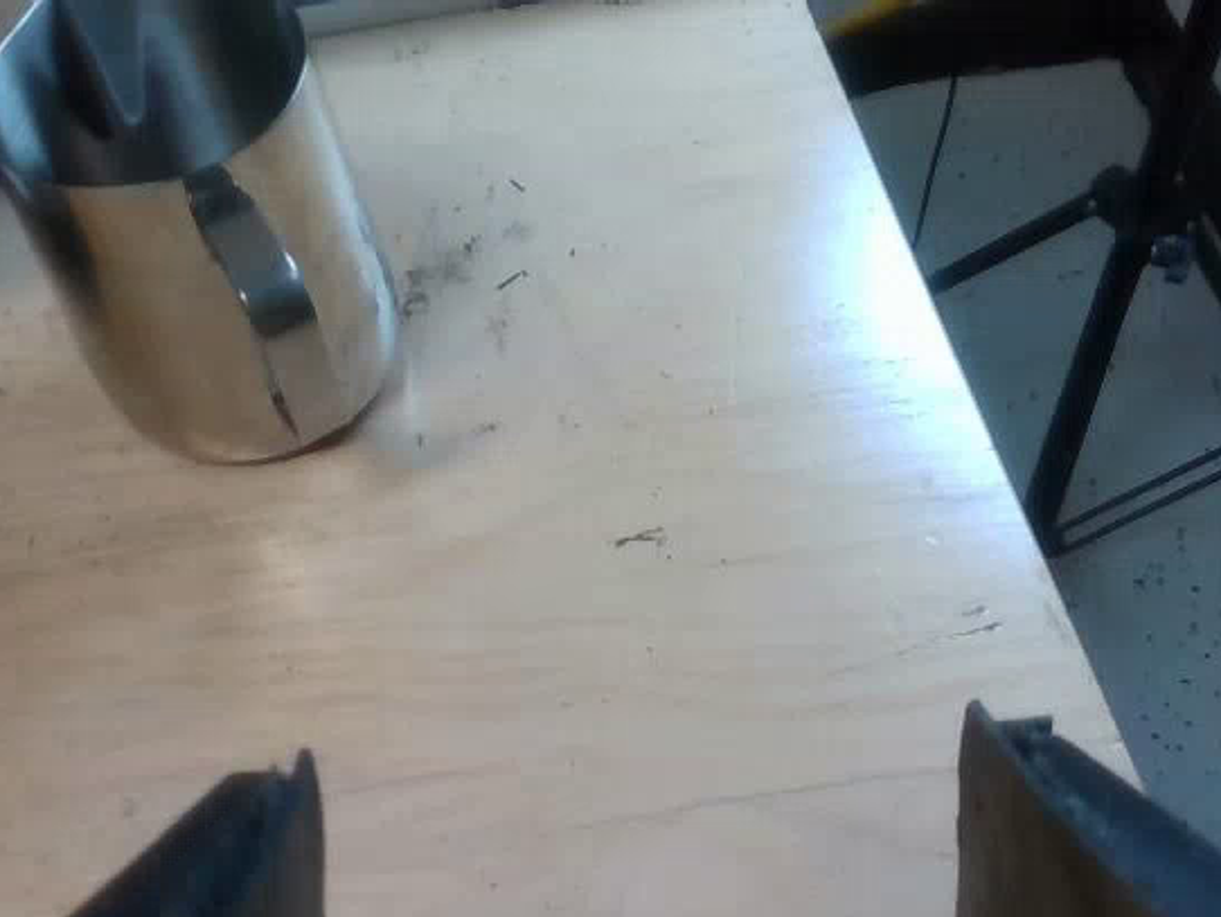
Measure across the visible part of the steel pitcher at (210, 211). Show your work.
Real span ≈ 6.9 cm
Edge pixels: (48, 268), (346, 164)
Span in pixels = √((346 − 48)² + (268 − 164)²) = 316 px
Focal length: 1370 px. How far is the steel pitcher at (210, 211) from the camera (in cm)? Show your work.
Depth = focal length × real span / span in pixels = 1370 × 6.9 / 316 = 29.9 cm
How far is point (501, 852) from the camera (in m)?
0.288
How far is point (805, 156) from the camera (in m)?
0.398
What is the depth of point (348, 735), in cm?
30.5
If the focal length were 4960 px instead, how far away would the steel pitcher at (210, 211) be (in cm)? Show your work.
Depth = focal length × real span / span in pixels = 4960 × 6.9 / 316 = 108.3 cm
